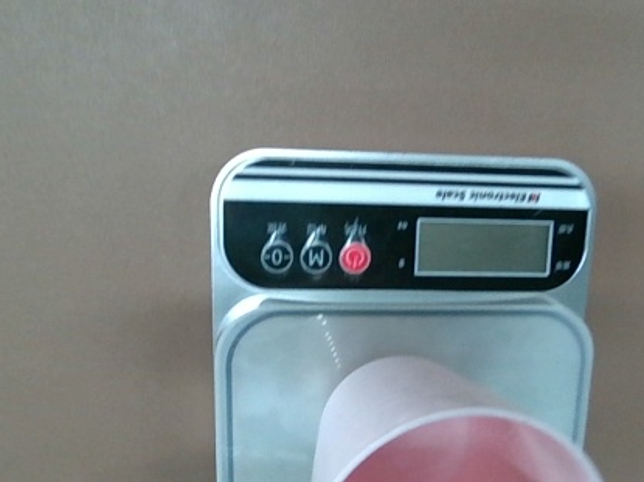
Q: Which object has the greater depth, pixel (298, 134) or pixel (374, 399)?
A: pixel (298, 134)
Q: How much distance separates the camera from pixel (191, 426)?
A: It's roughly 25.1 cm from the lens.
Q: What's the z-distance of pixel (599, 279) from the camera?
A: The camera is 25.7 cm from pixel (599, 279).
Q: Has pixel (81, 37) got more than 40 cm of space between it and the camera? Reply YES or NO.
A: NO
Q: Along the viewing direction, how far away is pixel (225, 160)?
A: Approximately 24.1 cm.
